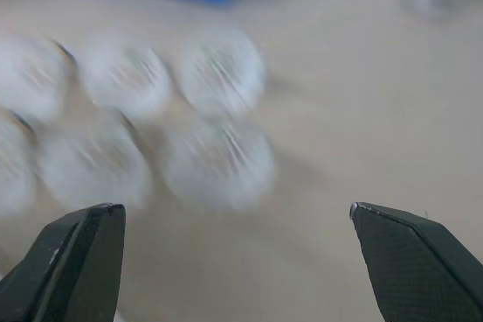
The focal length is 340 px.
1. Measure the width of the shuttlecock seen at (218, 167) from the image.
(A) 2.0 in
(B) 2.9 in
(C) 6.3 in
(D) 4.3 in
(B)
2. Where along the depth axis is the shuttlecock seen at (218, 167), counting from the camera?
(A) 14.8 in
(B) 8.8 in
(B)
